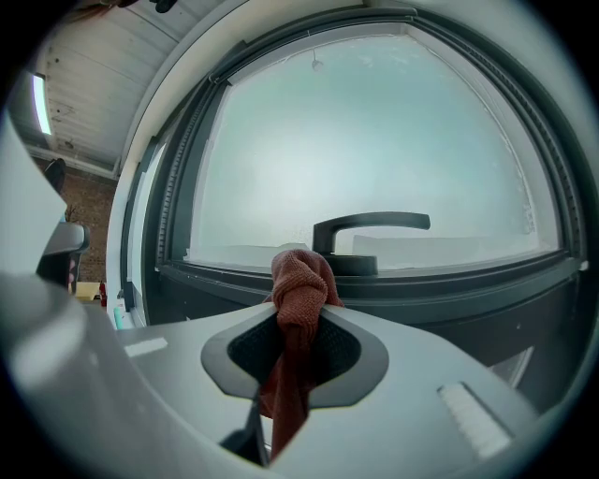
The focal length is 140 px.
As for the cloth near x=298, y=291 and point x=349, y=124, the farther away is point x=349, y=124.
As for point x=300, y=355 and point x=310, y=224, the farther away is point x=310, y=224.
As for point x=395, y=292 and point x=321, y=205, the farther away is point x=321, y=205.
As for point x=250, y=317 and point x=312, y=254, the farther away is point x=312, y=254.
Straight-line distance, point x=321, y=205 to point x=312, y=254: 11.7 cm.
